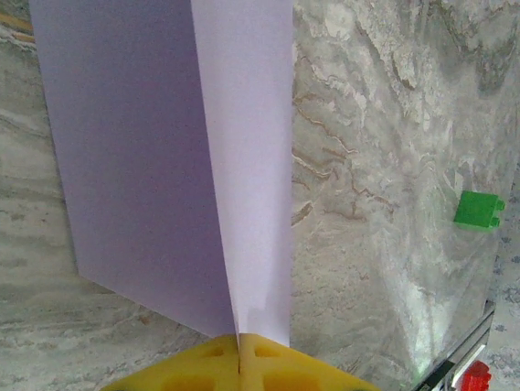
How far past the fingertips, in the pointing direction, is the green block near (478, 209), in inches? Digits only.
9.2
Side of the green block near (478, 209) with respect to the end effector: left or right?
right
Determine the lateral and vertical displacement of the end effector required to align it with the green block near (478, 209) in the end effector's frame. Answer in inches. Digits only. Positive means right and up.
8.8, -2.4
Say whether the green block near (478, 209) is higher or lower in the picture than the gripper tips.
higher
